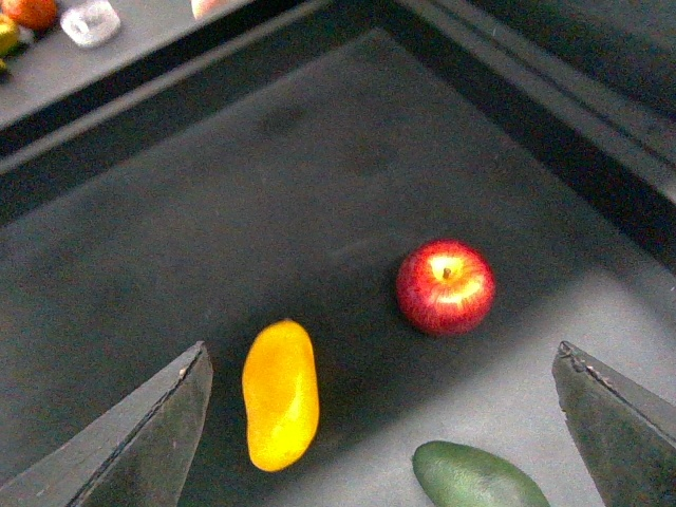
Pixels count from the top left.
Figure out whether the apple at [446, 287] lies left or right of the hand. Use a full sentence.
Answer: In the photo, the apple at [446, 287] is found to the right of the gripper.
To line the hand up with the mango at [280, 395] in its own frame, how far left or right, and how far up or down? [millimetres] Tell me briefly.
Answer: Go 55 millimetres left and 191 millimetres down.
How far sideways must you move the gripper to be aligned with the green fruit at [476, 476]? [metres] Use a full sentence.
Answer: The arm's lateral step to align the jaws with the green fruit at [476, 476] is 0.084 metres right.
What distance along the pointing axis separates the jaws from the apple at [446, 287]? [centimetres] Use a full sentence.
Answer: The remaining forward travel before the fingers are even with the apple at [446, 287] is 19.9 centimetres.
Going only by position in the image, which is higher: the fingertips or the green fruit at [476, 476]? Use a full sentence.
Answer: In the image, the fingertips appear higher than the green fruit at [476, 476].
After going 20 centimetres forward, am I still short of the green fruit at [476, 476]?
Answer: No
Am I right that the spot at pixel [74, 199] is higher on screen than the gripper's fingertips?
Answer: Yes.
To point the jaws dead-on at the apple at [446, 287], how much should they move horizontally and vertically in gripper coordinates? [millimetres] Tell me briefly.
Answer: Go 76 millimetres right and 116 millimetres down.
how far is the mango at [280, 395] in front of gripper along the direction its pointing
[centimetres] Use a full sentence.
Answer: The forward distance from the fingertips along the approach axis to the mango at [280, 395] is 15.7 centimetres.
